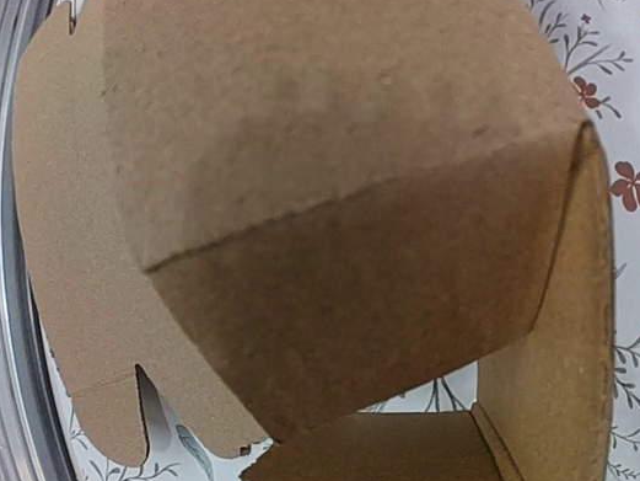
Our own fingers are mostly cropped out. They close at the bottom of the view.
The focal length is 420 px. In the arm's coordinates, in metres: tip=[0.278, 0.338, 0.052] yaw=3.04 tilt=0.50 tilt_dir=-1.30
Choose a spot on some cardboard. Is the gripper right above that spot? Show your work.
Cardboard: at (108, 327)
Going straight down, the gripper lands at: (411, 415)
Error right in the picture ≈ -0.120 m
Error up in the picture ≈ 0.027 m
Picture right, in the arm's axes = (cos(yaw), sin(yaw)) = (cos(3.04), sin(3.04)) = (-0.995, 0.101)
Picture up, in the arm's axes = (-sin(yaw), cos(yaw)) = (-0.101, -0.995)
Move = error right × picture right + error up × picture up = -0.120 × (-0.995, 0.101) + 0.027 × (-0.101, -0.995) = (0.117, -0.039) m
Target = tip + move = (0.278, 0.338) + (0.117, -0.039) = (0.395, 0.299) m
Distance to move = √(0.117² + (-0.039)²) = 0.123 m
Lined up (within 0.02 m)? 0.123 ≥ 0.02, so no
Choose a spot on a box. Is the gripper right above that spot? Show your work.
Box: at (351, 155)
Going straight down, the gripper lands at: (411, 415)
Error right in the picture ≈ 0.008 m, after correcting for the viewing angle (in raw pixels, the point is left of the landing spot)
Error up in the picture ≈ 0.060 m
Picture right, in the arm's axes = (cos(yaw), sin(yaw)) = (cos(3.04), sin(3.04)) = (-0.995, 0.101)
Picture up, in the arm's axes = (-sin(yaw), cos(yaw)) = (-0.101, -0.995)
Move = error right × picture right + error up × picture up = 0.008 × (-0.995, 0.101) + 0.060 × (-0.101, -0.995) = (-0.014, -0.059) m
Target = tip + move = (0.278, 0.338) + (-0.014, -0.059) = (0.264, 0.279) m
Distance to move = √((-0.014)² + (-0.059)²) = 0.061 m
Lined up (within 0.02 m)? 0.061 ≥ 0.02, so no
